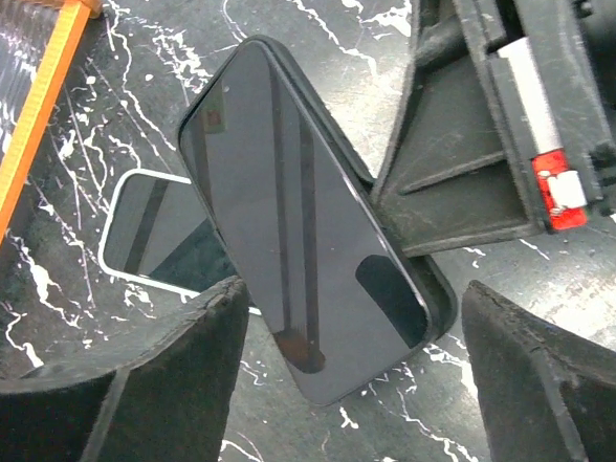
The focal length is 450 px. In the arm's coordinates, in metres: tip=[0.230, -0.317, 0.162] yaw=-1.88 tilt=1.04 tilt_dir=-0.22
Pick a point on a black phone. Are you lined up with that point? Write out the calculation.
Black phone: pixel (354, 302)
Spot straight below the gripper: (360, 291)
Error right in the picture ~ -0.003 m
Error up in the picture ~ -0.004 m
Picture right, in the arm's axes = (cos(yaw), sin(yaw)) = (cos(-1.88), sin(-1.88)) = (-0.304, -0.953)
Picture up, in the arm's axes = (-sin(yaw), cos(yaw)) = (0.953, -0.304)
Move = error right * picture right + error up * picture up = -0.003 * (-0.304, -0.953) + (-0.004) * (0.953, -0.304) = (-0.003, 0.004) m
Target = tip + move = (0.230, -0.317) + (-0.003, 0.004) = (0.227, -0.313) m
Distance to move = sqrt((-0.003)**2 + 0.004**2) = 0.005 m
Lined up (within 0.02 m)? 0.005 < 0.02, so yes
